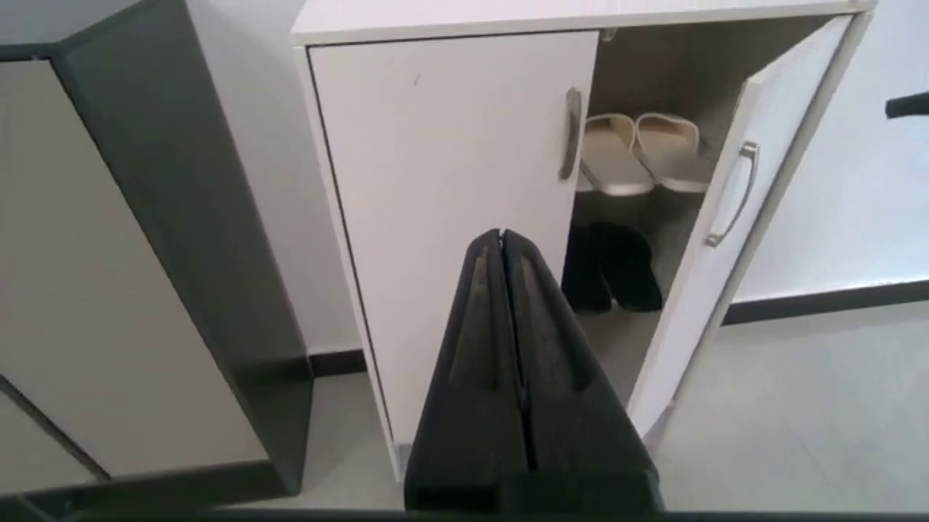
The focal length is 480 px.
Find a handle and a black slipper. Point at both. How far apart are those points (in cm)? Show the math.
Handle: at (575, 99), depth ≈ 42.2 cm
Black slipper: at (624, 251), depth ≈ 73.2 cm
Offset in the image plane ≈ 19.5 cm
Depth offset = 73.2 - 42.2 = 31.0 cm
Straight-line distance = sqrt(offset in the image plane^2 + depth offset^2) = sqrt(19.5^2 + 31.0^2) = 36.6 cm
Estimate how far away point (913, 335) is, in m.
1.045
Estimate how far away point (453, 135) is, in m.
0.433
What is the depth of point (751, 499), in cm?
80.6
